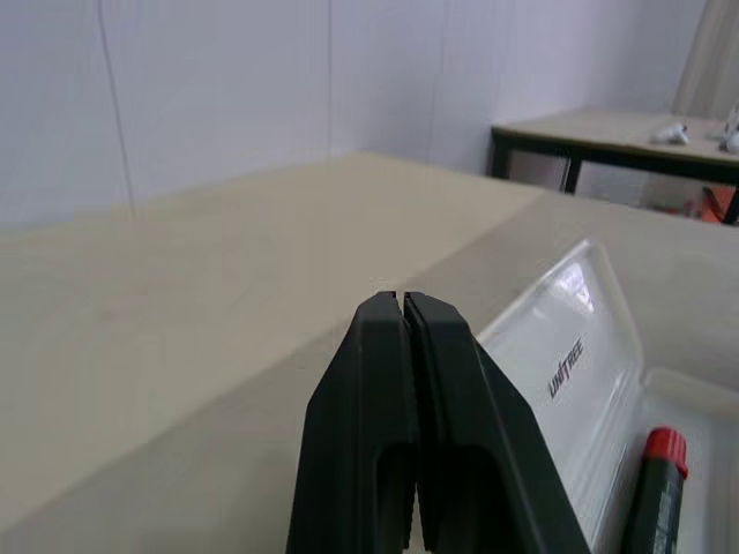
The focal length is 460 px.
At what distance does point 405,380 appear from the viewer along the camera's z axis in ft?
0.21

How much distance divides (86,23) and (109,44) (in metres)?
0.03

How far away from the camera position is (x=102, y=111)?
0.48m

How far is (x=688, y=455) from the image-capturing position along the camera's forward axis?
222 millimetres

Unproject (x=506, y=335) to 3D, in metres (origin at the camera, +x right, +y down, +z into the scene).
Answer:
(0.051, 0.021, 0.167)

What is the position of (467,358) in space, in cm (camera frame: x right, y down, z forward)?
(1.5, 1.2, 7.0)

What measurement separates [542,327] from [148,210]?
0.46 metres

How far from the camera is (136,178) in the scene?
0.53 meters

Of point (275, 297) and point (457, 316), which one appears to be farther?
point (275, 297)

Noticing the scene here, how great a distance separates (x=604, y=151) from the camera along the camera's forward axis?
1014mm

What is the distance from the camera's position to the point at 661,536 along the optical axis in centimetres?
17.1

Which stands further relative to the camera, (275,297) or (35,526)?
(275,297)

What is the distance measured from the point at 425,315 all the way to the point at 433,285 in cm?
30.9

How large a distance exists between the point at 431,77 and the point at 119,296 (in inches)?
28.94

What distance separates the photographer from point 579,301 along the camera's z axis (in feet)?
0.71

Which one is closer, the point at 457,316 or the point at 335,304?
the point at 457,316

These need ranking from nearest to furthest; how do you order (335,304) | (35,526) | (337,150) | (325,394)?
(325,394)
(35,526)
(335,304)
(337,150)

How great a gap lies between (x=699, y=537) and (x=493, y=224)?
38.5 cm

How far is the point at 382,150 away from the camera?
2.812 ft

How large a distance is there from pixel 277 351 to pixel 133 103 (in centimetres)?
37.6

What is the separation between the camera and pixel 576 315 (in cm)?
21.3

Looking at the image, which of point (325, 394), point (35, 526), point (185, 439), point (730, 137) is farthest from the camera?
point (730, 137)

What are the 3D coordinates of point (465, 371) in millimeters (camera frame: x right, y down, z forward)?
(15, 14, 67)
